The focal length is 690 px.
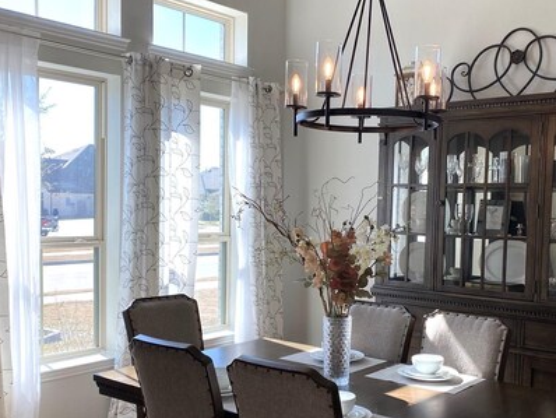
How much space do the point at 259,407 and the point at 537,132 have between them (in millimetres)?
2263

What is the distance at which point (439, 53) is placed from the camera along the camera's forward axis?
96.4 inches

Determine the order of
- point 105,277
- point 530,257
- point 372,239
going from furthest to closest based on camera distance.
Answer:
point 105,277, point 530,257, point 372,239

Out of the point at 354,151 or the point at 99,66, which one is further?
the point at 354,151

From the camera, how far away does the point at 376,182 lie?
15.7 feet

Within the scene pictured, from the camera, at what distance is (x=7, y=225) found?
145 inches

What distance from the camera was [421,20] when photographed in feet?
14.8

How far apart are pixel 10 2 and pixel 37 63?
1.32 ft

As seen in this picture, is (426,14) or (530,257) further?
(426,14)

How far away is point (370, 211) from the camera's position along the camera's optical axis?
4800mm

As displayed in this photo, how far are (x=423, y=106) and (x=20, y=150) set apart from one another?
87.0 inches

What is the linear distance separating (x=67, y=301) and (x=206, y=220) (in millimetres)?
1113

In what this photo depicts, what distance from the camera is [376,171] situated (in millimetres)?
4772

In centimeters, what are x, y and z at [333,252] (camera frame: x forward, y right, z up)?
(269, 22, -17)

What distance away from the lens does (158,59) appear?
4.23 meters

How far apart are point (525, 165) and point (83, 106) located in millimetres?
2580

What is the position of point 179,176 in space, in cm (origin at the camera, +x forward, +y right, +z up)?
(438, -61, 20)

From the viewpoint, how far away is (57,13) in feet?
13.4

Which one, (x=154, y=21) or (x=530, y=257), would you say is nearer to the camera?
(x=530, y=257)

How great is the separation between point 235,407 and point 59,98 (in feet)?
7.84

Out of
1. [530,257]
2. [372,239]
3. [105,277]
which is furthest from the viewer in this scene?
[105,277]

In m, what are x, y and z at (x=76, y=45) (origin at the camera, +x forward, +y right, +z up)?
(3.98, -1.11, 0.90)

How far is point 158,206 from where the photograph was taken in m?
4.25
